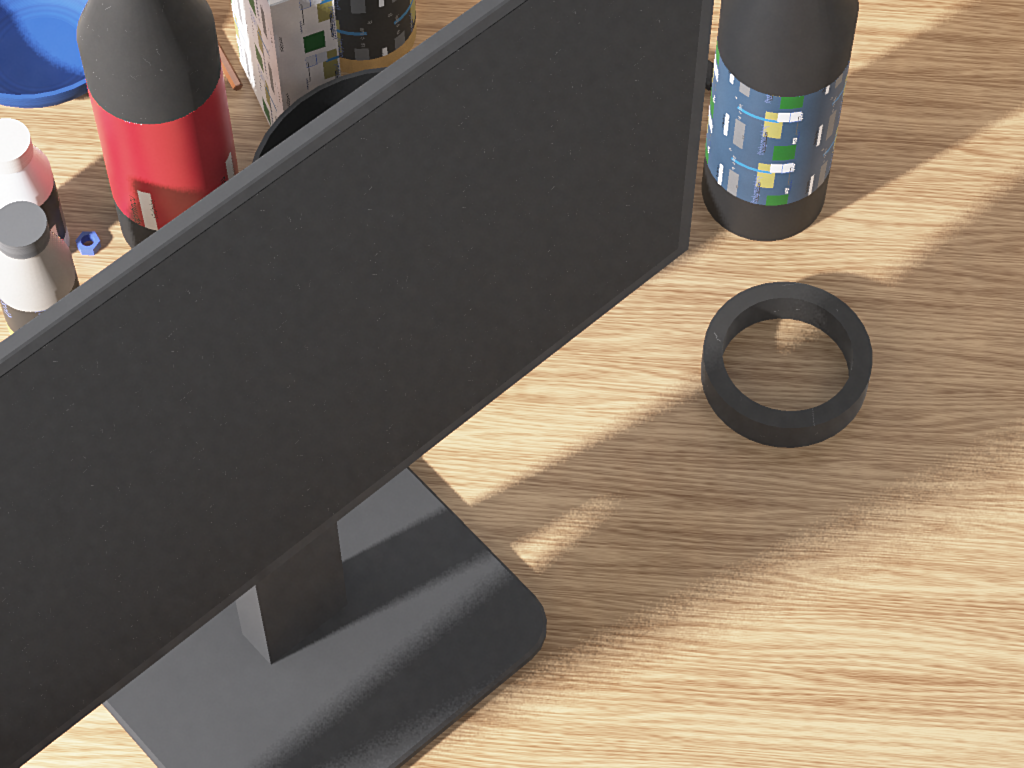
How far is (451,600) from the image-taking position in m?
1.517

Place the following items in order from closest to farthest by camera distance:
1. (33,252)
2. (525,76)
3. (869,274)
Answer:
(525,76) < (33,252) < (869,274)

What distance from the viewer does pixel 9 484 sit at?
3.714 ft

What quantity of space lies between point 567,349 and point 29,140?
13.18 inches

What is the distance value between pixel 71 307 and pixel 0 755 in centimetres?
32.2

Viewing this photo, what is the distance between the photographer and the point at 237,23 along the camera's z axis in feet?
5.461

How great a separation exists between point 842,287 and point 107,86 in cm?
45.5

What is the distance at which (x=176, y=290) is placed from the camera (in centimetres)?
111.9

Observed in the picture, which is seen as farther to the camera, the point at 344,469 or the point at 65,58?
the point at 65,58

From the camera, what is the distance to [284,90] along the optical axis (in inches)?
62.75

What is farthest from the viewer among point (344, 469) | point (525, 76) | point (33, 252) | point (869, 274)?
point (869, 274)

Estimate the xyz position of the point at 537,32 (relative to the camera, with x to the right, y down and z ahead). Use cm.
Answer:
(1.1, -15.3, 118.5)

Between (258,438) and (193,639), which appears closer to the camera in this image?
(258,438)

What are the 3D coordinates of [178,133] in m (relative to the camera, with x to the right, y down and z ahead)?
(-0.186, -0.140, 1.518)

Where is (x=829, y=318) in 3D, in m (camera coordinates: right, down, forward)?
(0.186, -0.038, 1.597)

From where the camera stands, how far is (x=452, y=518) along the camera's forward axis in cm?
154.2

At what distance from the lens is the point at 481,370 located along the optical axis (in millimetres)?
1396

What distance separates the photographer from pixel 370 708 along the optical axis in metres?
1.485

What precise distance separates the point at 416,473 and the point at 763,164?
0.269 metres

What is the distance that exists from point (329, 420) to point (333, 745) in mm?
244

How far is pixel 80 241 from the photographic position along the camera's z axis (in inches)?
64.45

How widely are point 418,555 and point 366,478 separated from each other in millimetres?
152
